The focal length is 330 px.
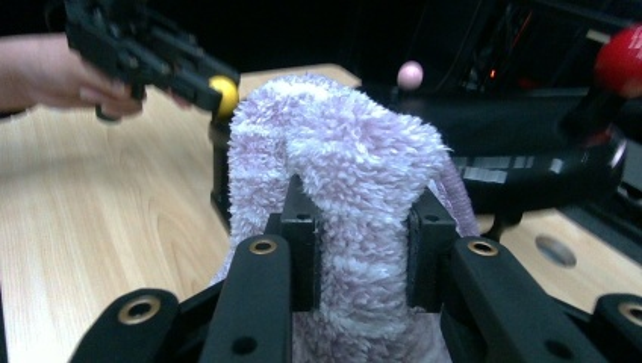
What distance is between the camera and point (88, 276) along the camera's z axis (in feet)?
0.914

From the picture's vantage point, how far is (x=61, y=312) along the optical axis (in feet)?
0.831

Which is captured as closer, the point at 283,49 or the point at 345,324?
the point at 345,324

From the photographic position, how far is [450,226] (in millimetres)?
75

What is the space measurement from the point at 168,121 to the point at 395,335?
46.8 cm

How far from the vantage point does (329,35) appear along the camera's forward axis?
1.499 metres

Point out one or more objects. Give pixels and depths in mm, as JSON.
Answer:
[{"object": "fuzzy lilac cloth", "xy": [341, 152], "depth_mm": 88}]

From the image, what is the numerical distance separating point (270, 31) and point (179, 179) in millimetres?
1140

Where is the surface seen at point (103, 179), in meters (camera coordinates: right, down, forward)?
(-0.241, -0.002, 0.364)

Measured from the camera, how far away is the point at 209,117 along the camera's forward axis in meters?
0.497

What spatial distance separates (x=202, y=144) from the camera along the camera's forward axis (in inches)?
17.47

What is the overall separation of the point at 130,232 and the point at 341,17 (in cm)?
141.5

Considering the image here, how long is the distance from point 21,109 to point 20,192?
0.084 m

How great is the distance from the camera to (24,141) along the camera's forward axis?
38.6 cm

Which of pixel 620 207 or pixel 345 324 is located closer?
pixel 345 324

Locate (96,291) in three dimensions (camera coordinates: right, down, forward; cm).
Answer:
(-18.6, 9.1, 27.0)

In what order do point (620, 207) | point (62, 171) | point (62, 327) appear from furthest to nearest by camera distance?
point (620, 207) > point (62, 171) > point (62, 327)

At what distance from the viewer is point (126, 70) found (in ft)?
0.832
